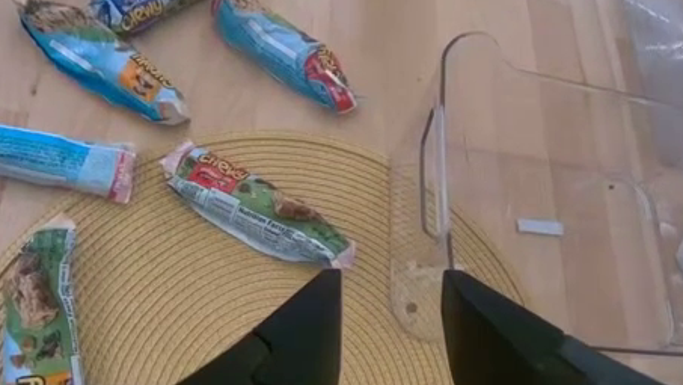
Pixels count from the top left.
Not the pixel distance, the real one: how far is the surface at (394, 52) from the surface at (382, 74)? 1.0 inches.
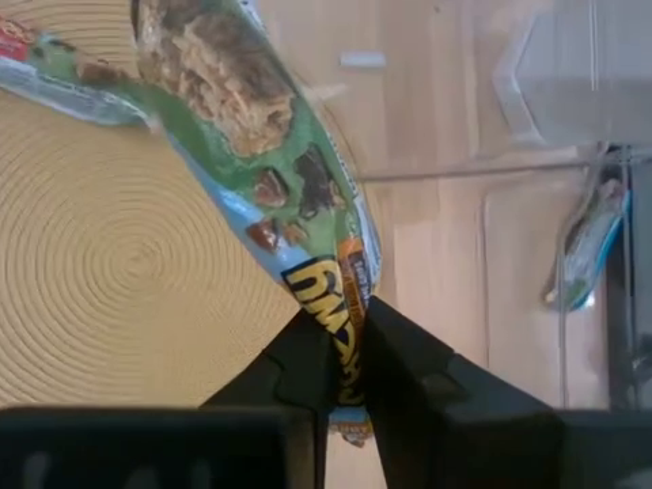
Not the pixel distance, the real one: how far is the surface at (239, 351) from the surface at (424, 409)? 10.3 inches.
